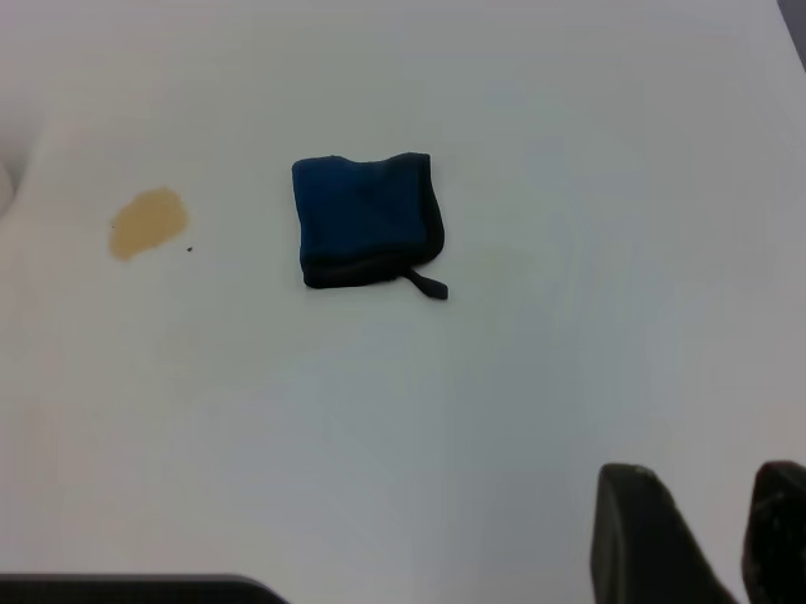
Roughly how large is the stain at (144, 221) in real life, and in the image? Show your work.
True span ≈ 6.1 cm
Endpoints: (110, 239), (182, 203)
Span in pixels = √((182 − 110)² + (239 − 203)²) = 80 px
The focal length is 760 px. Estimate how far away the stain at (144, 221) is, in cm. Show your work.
Distance from the camera = focal length × true span / span in pixels = 760 × 6.1 / 80 = 58.0 cm
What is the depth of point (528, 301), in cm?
54.2
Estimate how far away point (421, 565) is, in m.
0.446
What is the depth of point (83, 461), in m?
0.496
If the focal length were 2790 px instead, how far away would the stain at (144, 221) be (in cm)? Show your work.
Distance from the camera = focal length × true span / span in pixels = 2790 × 6.1 / 80 = 212.7 cm
